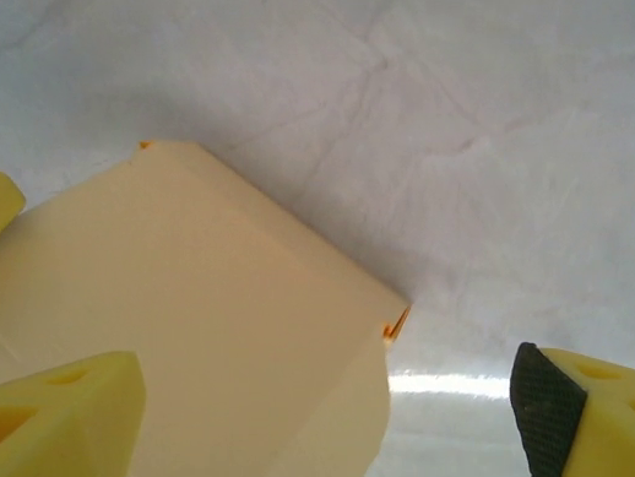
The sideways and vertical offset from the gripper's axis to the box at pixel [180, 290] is 2.2 inches left and 1.7 inches down.
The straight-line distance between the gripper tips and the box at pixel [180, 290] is 4.3 inches.
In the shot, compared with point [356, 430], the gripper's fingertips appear higher.
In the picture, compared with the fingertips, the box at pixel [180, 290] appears higher.
